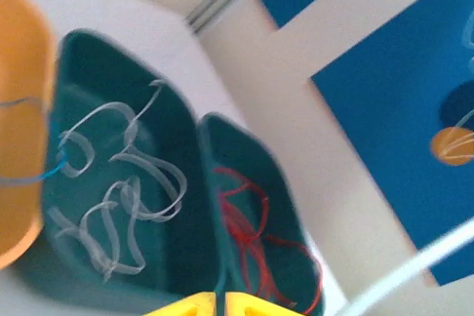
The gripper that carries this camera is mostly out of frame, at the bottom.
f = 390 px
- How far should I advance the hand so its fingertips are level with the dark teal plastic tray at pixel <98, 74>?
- 12.4 inches
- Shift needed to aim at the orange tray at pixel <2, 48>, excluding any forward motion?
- left: 7.2 inches / up: 1.0 inches
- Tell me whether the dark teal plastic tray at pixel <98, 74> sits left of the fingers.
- yes
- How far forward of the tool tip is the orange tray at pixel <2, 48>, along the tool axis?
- 10.4 inches
